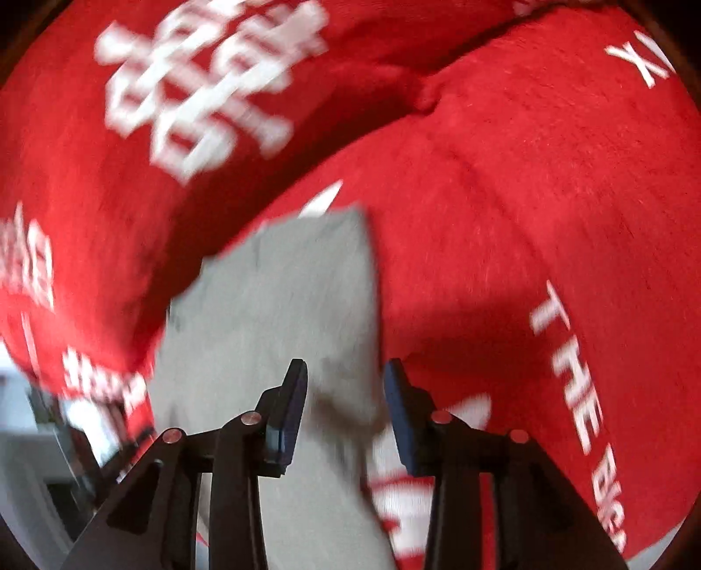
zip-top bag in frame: No.
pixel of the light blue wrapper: No light blue wrapper in view.
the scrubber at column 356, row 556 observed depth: Not visible.
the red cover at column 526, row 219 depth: 5.5 inches.
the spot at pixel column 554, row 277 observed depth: 4.9 inches.
